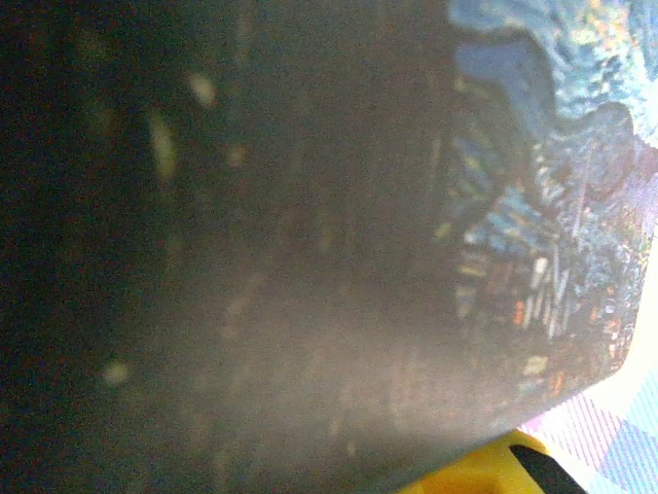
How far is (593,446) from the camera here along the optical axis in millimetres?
569

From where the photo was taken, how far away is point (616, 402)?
1.891 feet

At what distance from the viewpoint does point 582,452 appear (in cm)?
57.1

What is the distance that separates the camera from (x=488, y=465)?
57 mm
